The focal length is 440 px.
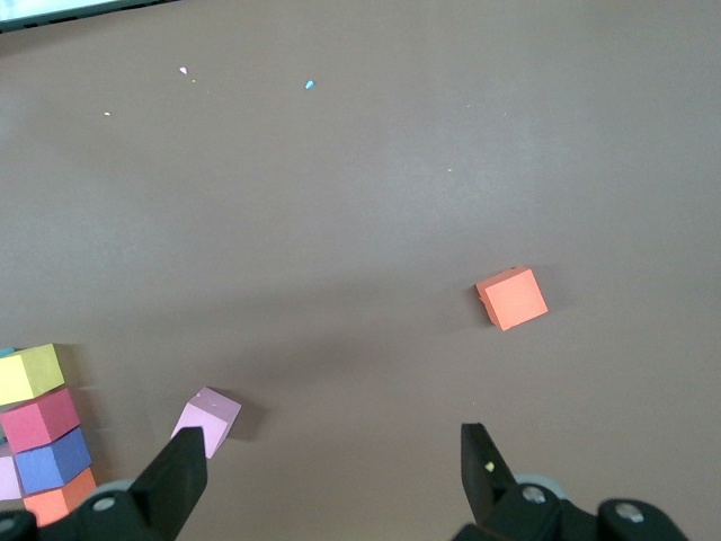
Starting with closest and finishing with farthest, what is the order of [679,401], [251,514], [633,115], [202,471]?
[202,471] → [633,115] → [679,401] → [251,514]

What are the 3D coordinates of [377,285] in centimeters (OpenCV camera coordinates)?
(2.1, 1.9, 61.0)

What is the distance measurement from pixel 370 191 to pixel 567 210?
0.874 ft

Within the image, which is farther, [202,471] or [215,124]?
[215,124]

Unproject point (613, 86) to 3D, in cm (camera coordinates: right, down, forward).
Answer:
(32.6, -24.2, 56.2)

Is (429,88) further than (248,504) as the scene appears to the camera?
No

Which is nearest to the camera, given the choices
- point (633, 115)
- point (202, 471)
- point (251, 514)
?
point (202, 471)

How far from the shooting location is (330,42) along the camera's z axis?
0.579 meters

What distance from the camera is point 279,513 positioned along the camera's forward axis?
0.656 m

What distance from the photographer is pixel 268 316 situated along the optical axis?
0.624 m

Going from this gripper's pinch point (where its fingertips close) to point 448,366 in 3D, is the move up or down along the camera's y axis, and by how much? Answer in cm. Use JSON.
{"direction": "down", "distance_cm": 7.4}

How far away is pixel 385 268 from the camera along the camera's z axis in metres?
0.607

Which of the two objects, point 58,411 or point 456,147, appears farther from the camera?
point 58,411

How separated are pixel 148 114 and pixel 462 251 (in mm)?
477

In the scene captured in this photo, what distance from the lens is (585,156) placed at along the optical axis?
1.883 ft

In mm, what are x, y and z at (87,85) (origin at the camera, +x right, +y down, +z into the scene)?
(-387, -263, 606)

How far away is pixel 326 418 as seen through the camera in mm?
635

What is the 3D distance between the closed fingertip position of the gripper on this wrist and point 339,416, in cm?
49.4

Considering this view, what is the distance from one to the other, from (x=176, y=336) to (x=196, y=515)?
283mm

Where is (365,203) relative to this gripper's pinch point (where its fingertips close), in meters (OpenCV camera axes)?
(0.014, -0.154, 0.435)

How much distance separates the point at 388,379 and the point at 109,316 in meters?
0.419

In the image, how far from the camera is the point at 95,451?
2.175 feet

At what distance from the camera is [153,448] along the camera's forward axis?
65.6cm

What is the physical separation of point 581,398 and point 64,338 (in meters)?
0.759

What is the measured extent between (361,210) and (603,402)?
43.4cm

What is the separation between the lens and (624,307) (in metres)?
0.591

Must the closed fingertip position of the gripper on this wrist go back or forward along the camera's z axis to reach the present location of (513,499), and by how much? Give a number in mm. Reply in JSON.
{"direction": "back", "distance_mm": 60}
